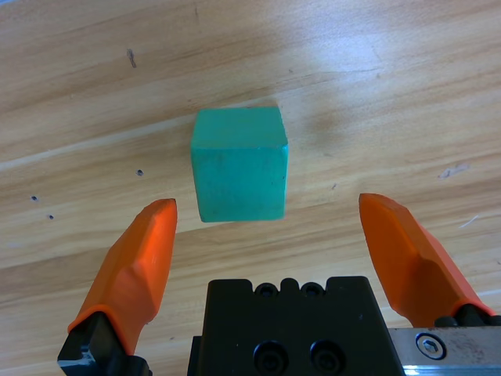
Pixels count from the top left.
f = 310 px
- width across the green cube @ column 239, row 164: 0.04m
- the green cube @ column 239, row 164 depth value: 0.13m
